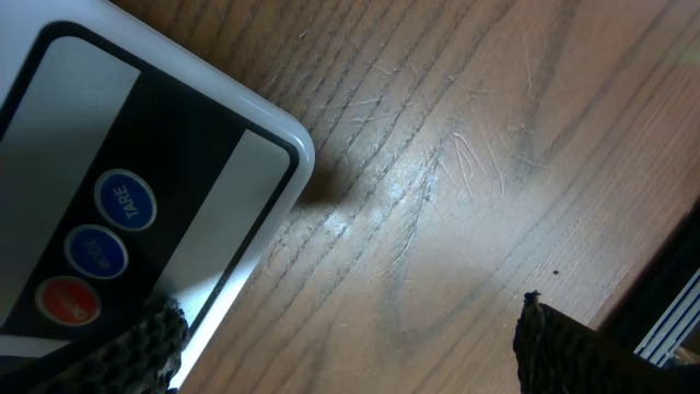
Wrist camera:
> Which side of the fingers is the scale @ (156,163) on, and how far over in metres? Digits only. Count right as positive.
-0.042
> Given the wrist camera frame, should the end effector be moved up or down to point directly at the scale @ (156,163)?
up
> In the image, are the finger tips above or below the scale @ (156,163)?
below
